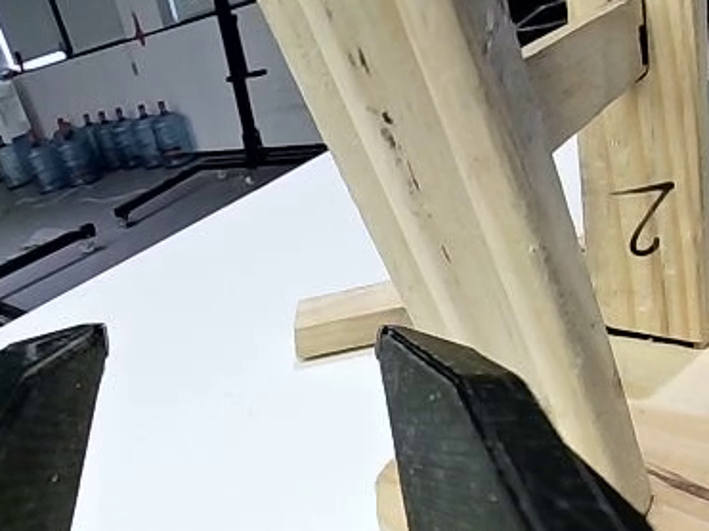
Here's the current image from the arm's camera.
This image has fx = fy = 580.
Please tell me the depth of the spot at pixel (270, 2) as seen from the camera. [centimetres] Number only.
11.4
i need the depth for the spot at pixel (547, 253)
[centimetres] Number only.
12.0
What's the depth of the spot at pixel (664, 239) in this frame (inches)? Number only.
8.8
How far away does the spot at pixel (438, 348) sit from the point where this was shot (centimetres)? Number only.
9.0
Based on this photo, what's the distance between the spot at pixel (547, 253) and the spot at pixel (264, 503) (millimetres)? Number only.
158
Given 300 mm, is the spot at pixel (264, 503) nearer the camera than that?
Yes.
